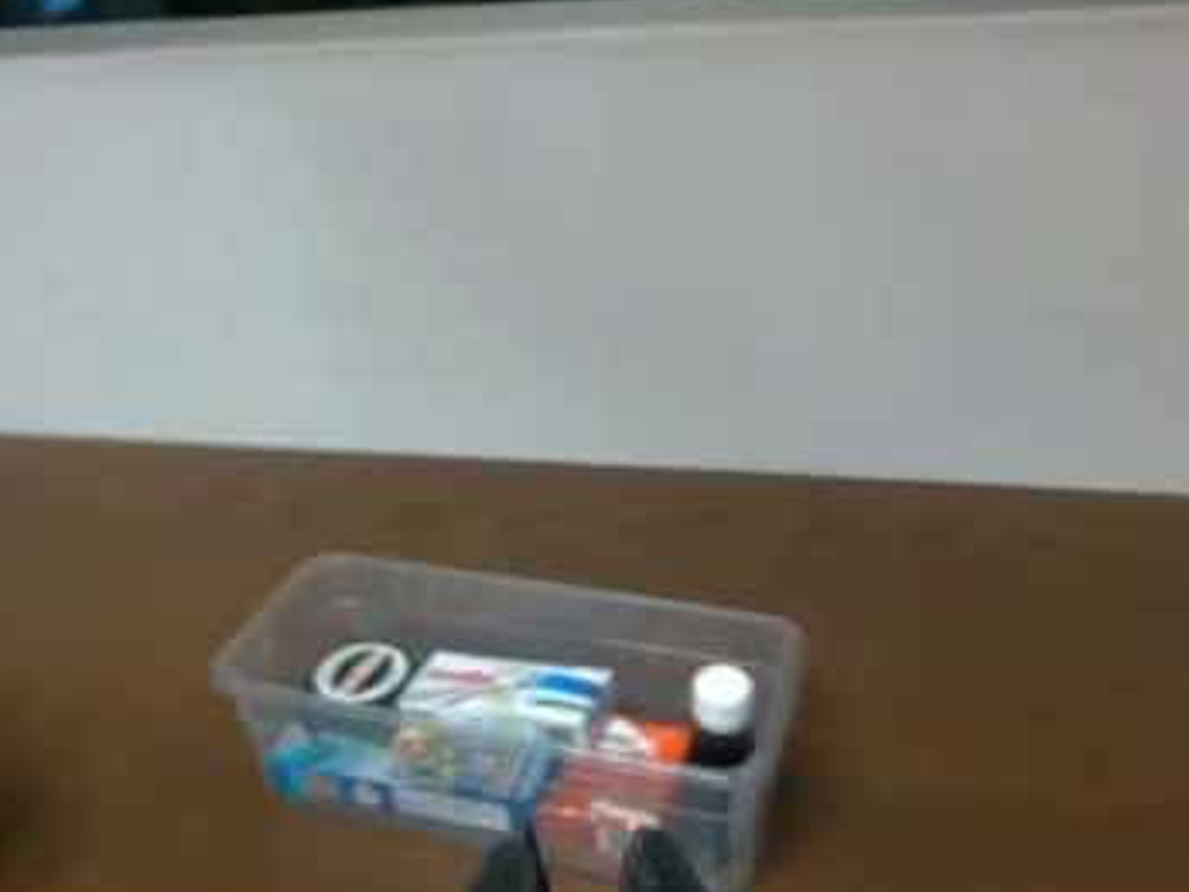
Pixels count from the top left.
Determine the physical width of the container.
154 mm
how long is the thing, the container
319 mm
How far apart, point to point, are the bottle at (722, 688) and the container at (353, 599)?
267 mm
